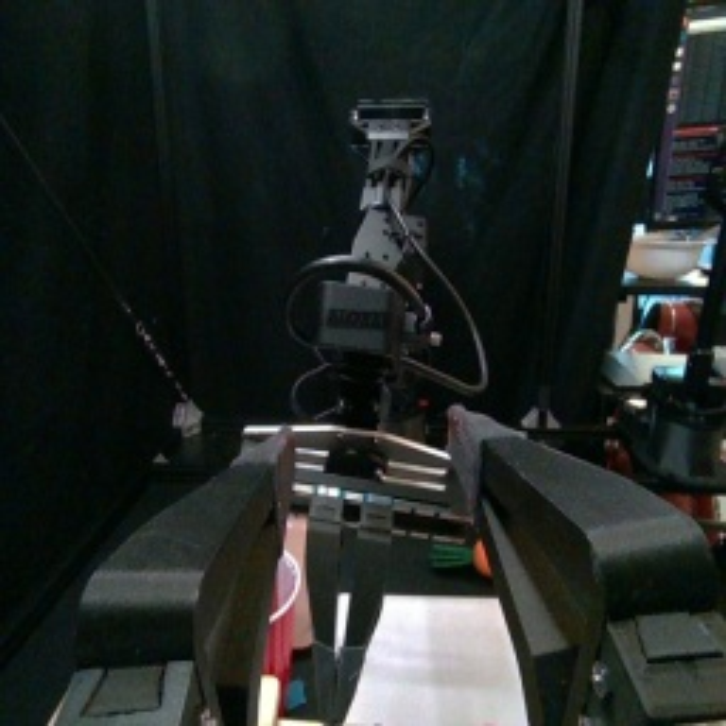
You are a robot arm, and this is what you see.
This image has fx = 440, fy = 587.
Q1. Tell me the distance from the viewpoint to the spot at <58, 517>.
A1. ~21.1 inches

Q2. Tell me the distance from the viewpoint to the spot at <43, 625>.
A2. ~18.8 inches

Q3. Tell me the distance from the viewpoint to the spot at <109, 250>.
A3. ~24.9 inches

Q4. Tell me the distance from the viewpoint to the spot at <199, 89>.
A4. ~30.0 inches

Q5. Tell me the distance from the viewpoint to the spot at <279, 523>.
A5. ~4.9 inches

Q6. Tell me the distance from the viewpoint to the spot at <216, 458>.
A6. ~30.2 inches

